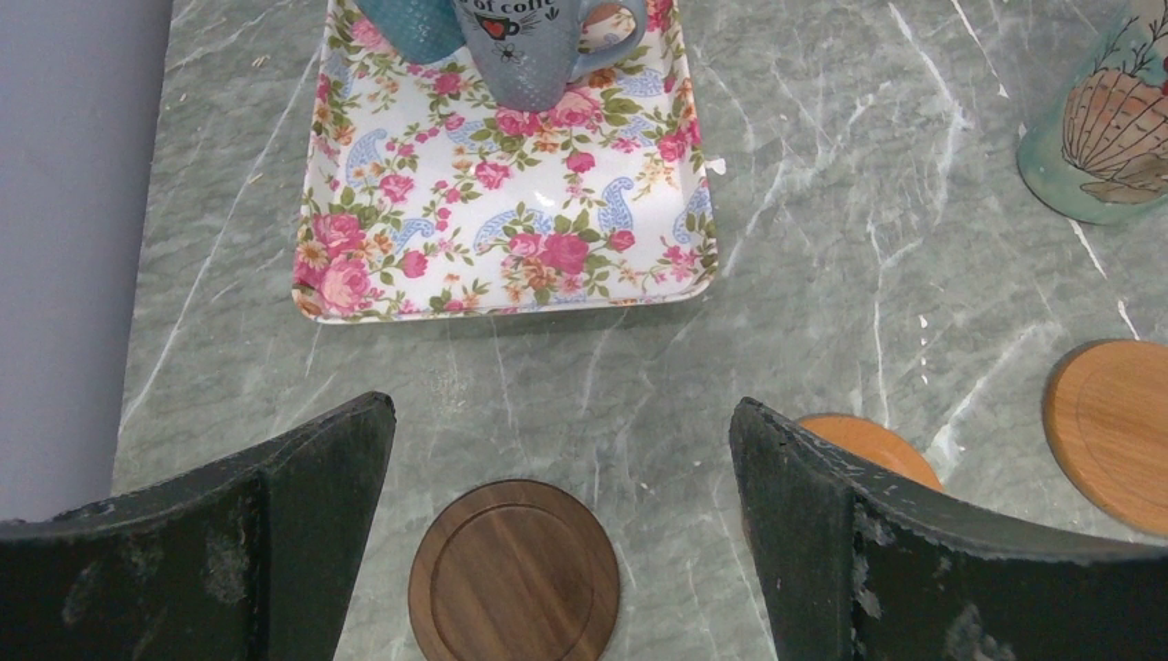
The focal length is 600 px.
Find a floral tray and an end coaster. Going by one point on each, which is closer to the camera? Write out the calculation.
Floral tray: at (484, 210), depth ≈ 32.3 cm
End coaster: at (513, 574), depth ≈ 25.4 cm
Depths: 25.4 < 32.3
Closer: end coaster
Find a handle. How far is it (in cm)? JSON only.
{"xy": [602, 58], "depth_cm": 31.7}
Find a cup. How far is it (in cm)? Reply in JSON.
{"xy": [521, 33], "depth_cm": 28.0}
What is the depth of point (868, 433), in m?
0.272
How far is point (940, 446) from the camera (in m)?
0.276
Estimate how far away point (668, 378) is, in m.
0.291
